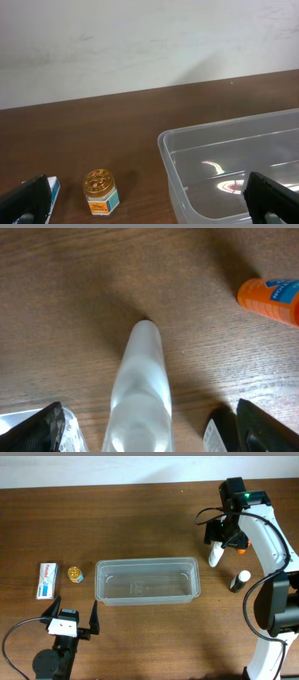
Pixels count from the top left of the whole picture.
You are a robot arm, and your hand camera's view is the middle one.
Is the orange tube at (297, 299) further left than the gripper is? No.
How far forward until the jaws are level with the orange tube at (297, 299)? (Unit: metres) 0.036 metres.
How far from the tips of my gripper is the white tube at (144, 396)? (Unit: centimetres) 0.9 centimetres.
